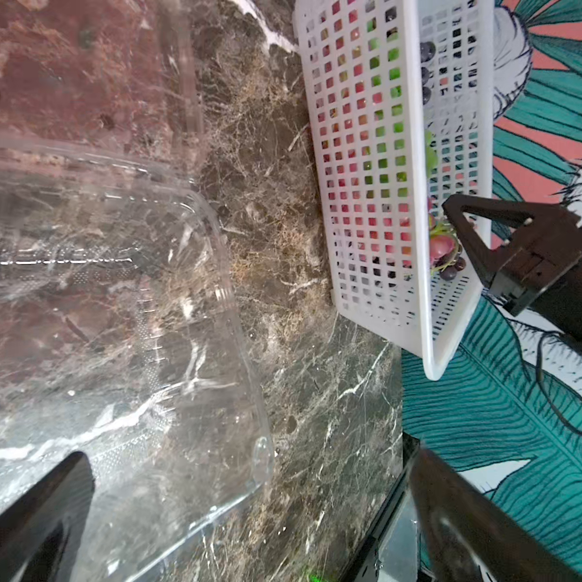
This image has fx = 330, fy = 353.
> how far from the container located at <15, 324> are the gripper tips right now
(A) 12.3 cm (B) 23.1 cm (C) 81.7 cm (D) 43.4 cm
(A) 12.3 cm
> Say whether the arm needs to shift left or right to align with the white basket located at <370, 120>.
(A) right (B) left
(A) right
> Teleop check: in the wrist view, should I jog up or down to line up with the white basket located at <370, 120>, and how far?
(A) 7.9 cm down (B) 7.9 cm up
(B) 7.9 cm up
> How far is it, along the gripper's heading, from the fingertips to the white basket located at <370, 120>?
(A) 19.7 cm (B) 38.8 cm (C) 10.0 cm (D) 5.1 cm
(A) 19.7 cm
